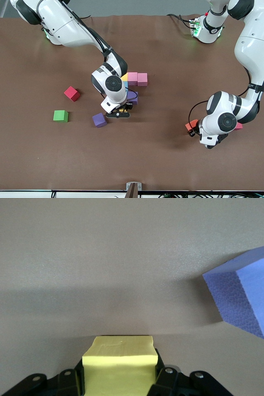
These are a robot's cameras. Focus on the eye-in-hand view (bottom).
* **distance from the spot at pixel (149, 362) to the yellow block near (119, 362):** 2.4 cm.
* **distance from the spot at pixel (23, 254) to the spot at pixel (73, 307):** 8.0 cm.
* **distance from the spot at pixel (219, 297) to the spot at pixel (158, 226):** 9.8 cm.
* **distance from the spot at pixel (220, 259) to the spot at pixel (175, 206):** 7.5 cm.
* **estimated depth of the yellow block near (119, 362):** 12.4 cm.
